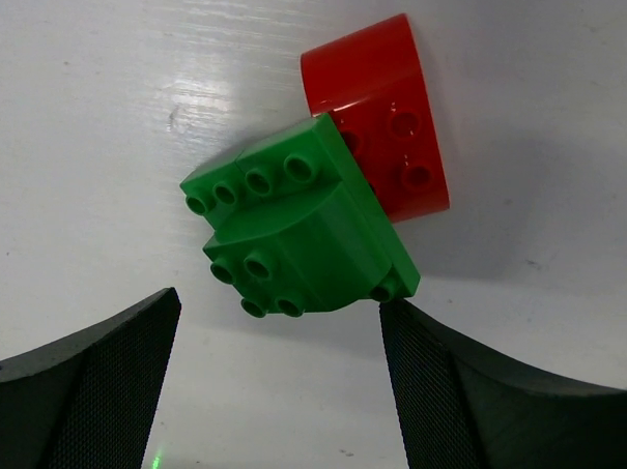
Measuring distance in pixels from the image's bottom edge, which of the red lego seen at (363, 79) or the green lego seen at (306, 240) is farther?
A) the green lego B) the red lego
B
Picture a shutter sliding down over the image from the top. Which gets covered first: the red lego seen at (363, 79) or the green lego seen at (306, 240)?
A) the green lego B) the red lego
B
